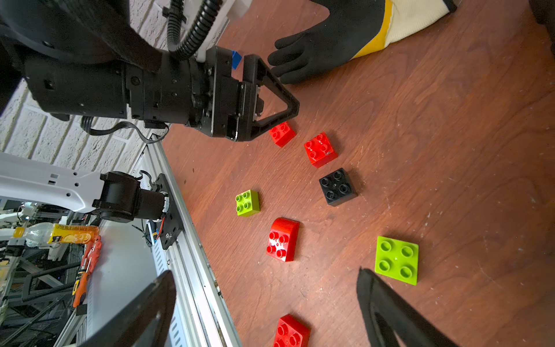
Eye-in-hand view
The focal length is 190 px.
Could you estimate how far the spot at pixel 143,265 is from the camera (cm)?
47.0 cm.
Could you estimate how far the flat lime brick seen at 397,260 is from the camera (cm)?
17.4 cm.
Could you estimate how far the spot at pixel 470,192 is from the camera (cm)?
17.0 cm.
Could you estimate how far the spot at pixel 212,205 is from the camera (cm)?
38.0 cm.
